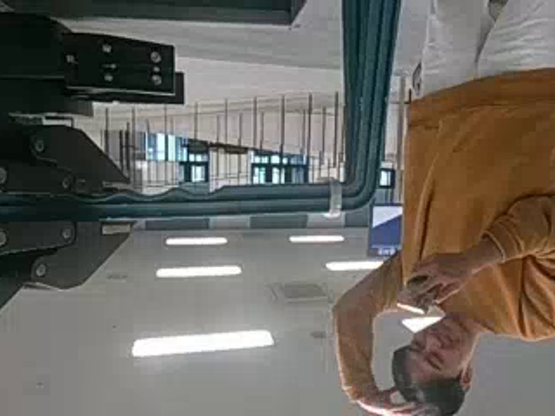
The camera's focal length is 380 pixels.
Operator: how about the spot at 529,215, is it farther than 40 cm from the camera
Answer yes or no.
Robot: Yes.
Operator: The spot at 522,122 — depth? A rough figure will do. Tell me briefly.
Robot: Relative to the camera, the spot at 522,122 sits at a depth of 90 cm.
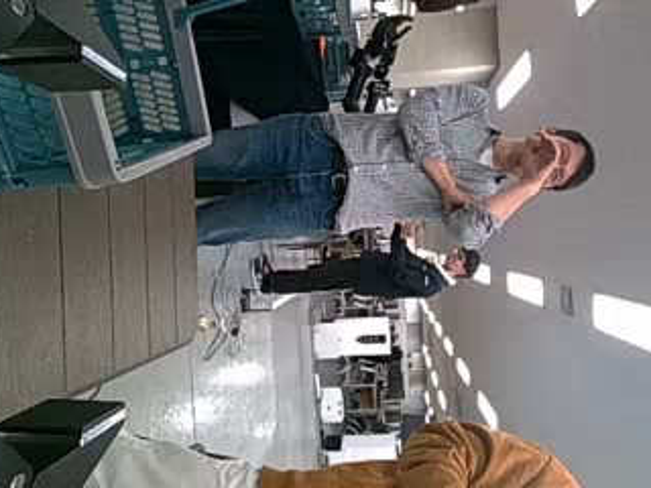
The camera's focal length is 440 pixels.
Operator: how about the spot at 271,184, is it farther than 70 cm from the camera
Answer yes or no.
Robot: Yes.
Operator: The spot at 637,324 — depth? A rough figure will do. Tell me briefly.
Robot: Relative to the camera, the spot at 637,324 sits at a depth of 266 cm.
